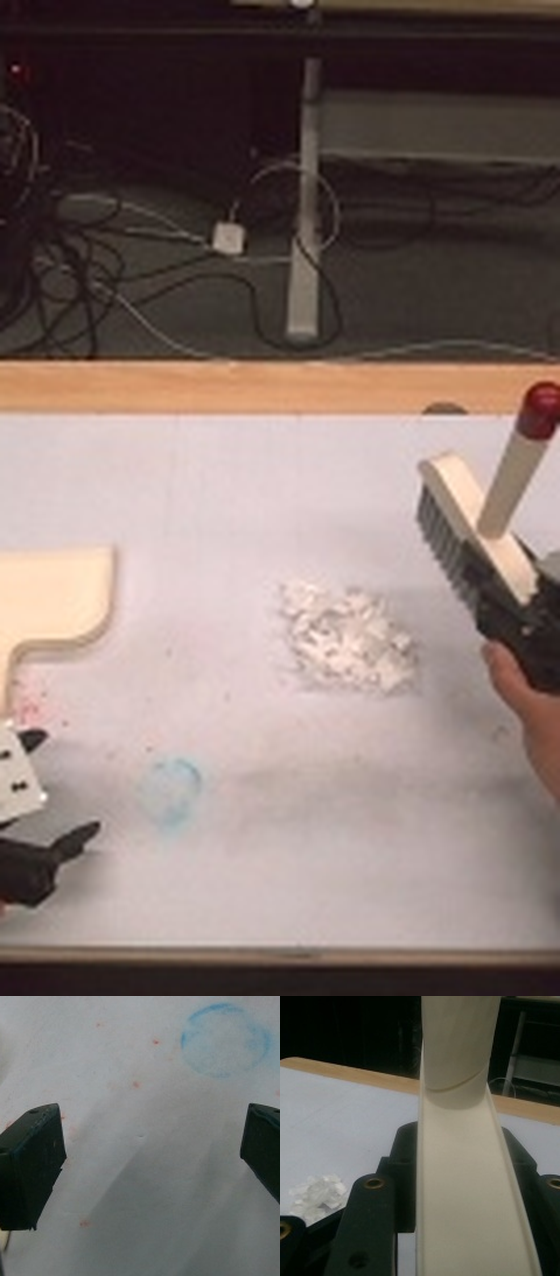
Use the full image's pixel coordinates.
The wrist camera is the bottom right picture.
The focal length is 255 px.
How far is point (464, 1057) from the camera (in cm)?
8.8
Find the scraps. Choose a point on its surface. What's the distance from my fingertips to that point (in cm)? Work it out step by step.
Where the fingertips would meet: pixel (449, 1150), depth: about 11.2 cm
Scraps: pixel (319, 1194), depth: about 23.0 cm
Ahead = object depth - fingertip depth = 23.0 - 11.2 = 11.8 cm
Right of the fingertips: about -11.0 cm
Down from the fingertips: about 4.7 cm
Straight-line distance = sqrt(ahead^2 + right^2 + down^2) = sqrt(11.8^2 + (-11.0)^2 + 4.7^2) = 16.8 cm
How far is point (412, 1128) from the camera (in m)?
0.103
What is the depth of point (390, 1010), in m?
1.431
